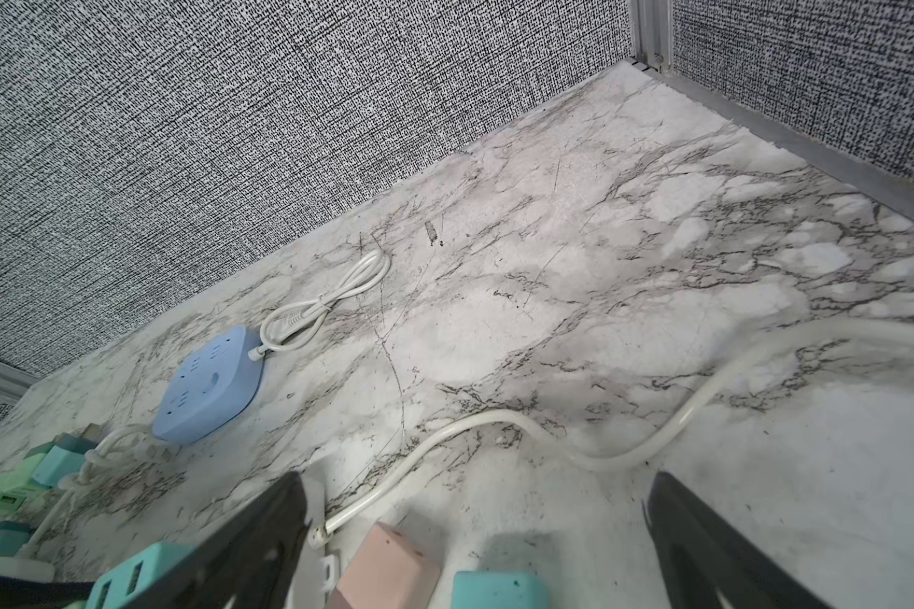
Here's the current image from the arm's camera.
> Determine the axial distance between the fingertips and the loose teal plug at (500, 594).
2.0 centimeters
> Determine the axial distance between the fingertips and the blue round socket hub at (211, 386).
20.0 centimeters
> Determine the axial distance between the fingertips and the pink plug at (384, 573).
3.7 centimeters
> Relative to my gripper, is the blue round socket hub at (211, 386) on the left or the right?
left
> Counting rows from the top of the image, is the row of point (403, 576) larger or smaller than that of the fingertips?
larger
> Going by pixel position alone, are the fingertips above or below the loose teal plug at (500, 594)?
above
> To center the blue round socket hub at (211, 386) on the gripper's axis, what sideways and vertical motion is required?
left: 26.3 centimeters / down: 13.3 centimeters
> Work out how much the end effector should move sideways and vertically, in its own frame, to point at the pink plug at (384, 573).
left: 5.0 centimeters / down: 10.8 centimeters
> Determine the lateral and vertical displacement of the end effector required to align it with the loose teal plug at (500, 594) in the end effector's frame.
right: 0.7 centimeters / down: 8.9 centimeters
